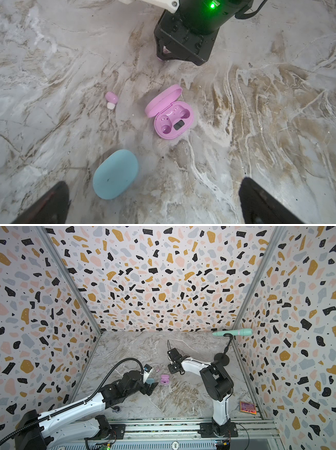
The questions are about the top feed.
depth from camera for the pink case at (x=172, y=114)
Report lengths in cm. Number only.

24.4

How far must I translate sideways so my jaws align with the pink case at (x=172, y=114)? Report lengths in cm. Number only. Use signs: + is right.

3.0

